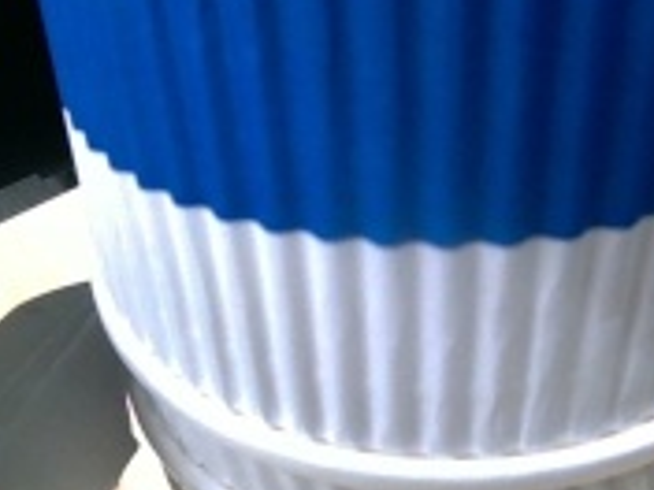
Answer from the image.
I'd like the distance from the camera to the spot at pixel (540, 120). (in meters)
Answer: It's 0.044 m away.
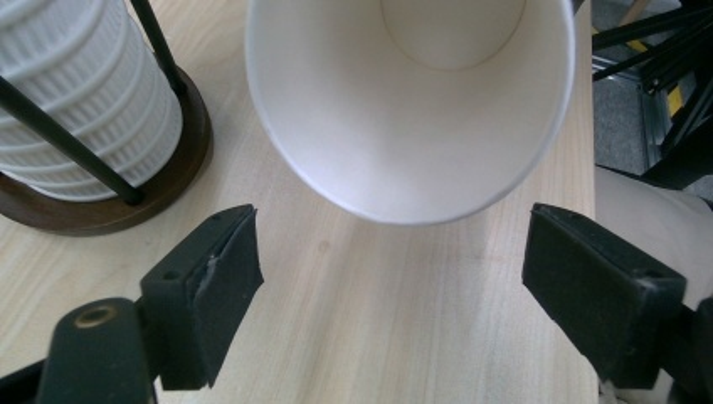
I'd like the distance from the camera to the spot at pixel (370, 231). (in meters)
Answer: It's 0.194 m away.
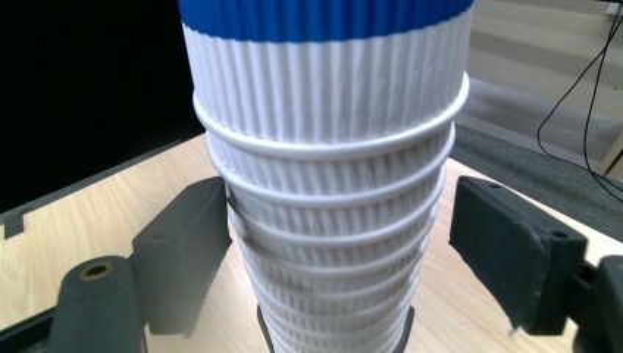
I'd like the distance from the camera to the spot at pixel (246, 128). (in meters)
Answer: It's 0.059 m away.
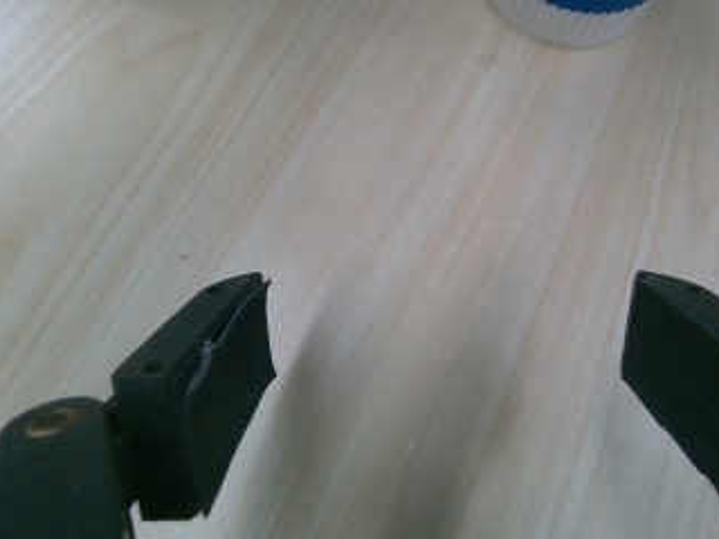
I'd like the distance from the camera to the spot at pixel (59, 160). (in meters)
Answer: It's 0.145 m away.
